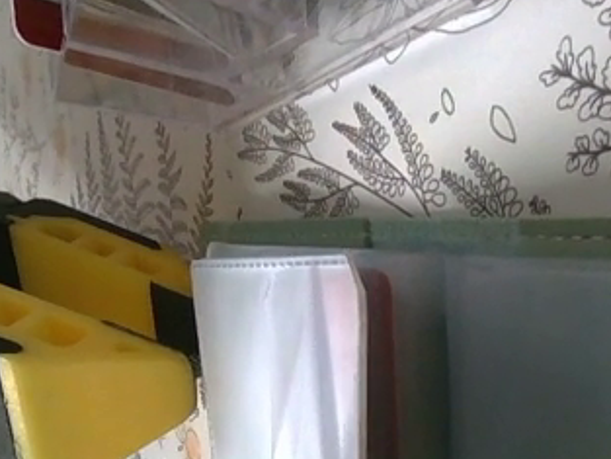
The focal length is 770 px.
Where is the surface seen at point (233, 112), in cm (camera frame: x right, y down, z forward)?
(-1.7, -2.7, 18.5)

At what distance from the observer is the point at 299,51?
0.539 ft

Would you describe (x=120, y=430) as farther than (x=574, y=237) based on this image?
Yes

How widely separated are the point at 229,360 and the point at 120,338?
0.089 feet

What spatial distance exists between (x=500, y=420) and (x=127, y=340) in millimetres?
87

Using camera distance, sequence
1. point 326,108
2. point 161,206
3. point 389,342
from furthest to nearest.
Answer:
1. point 161,206
2. point 326,108
3. point 389,342

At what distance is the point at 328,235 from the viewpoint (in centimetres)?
15.7

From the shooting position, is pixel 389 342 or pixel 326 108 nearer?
pixel 389 342

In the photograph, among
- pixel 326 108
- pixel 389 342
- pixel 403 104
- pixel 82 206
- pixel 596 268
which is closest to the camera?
pixel 596 268

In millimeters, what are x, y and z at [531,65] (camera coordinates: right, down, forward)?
(33, -24, 112)

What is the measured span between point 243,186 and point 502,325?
0.098m

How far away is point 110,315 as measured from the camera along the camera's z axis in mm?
198

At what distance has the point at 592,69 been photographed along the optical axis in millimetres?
103

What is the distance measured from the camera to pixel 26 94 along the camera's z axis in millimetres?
367

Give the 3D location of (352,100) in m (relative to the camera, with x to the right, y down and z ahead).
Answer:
(0.009, -0.024, 0.150)

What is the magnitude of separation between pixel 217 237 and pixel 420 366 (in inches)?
3.84

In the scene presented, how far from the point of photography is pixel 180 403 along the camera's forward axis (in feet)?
0.541

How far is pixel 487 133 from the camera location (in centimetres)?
12.0

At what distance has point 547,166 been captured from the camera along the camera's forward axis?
11.0 cm

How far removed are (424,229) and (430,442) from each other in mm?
37

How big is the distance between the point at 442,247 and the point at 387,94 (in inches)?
1.24

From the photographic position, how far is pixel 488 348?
0.107 metres

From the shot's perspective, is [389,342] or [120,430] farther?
[120,430]
